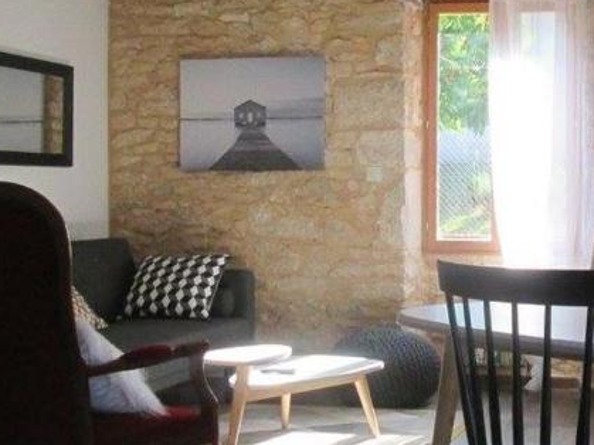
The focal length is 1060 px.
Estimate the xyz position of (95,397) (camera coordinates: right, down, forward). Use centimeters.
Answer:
(-62, 54, 347)

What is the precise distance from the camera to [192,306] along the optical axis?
576 centimetres

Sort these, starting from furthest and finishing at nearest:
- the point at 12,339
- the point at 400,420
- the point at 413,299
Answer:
1. the point at 413,299
2. the point at 400,420
3. the point at 12,339

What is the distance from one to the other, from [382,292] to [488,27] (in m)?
1.65

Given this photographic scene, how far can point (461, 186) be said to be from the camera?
6.20m

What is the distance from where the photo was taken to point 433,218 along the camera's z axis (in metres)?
6.25

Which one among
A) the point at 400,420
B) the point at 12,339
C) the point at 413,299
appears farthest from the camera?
the point at 413,299

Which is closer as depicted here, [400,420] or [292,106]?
[400,420]

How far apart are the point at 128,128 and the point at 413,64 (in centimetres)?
177

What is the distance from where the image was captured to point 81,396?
130 inches

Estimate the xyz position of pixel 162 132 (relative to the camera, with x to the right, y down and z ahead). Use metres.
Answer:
(-0.79, -0.54, 6.55)

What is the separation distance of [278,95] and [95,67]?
1.10m

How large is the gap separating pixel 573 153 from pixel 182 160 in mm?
2349

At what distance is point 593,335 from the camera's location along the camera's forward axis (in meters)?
1.98

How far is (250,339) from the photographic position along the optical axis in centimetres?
587

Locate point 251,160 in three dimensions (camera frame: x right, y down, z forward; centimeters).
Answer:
(-26, -37, 636)

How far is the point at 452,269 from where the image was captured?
2045 millimetres

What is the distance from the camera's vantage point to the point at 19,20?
18.9 ft

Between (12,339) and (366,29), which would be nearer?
(12,339)

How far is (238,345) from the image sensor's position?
573 cm

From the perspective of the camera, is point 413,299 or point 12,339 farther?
point 413,299

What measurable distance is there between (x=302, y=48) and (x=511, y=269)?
4427mm

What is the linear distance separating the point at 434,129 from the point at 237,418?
100 inches
